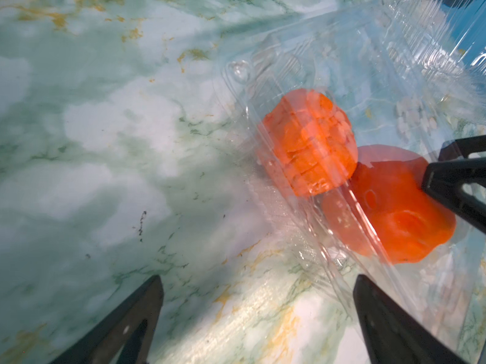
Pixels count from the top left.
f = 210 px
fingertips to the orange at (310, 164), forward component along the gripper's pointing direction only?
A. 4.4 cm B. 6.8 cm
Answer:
A
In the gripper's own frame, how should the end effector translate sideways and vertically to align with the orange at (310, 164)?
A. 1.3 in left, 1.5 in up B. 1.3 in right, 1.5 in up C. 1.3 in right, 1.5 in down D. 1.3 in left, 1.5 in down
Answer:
B
